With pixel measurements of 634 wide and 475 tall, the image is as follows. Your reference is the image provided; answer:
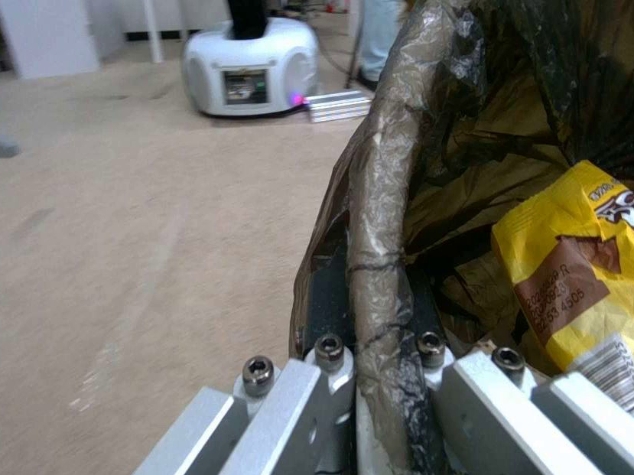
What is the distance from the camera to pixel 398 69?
0.133 metres

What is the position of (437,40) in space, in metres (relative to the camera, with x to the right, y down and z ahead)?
(0.046, -0.057, 0.139)

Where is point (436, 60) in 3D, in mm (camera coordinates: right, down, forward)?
(45, -50, 137)

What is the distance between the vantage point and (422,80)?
0.132m

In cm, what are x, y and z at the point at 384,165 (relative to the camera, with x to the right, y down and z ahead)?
(2.2, -1.8, 12.1)

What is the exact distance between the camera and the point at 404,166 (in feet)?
0.400

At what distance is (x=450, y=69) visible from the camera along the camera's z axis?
5.57 inches

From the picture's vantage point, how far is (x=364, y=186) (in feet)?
0.393

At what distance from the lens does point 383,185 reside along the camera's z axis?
0.119m

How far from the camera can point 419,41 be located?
5.39 inches

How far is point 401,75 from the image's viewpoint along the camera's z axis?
0.132 m

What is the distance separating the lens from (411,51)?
5.33 inches
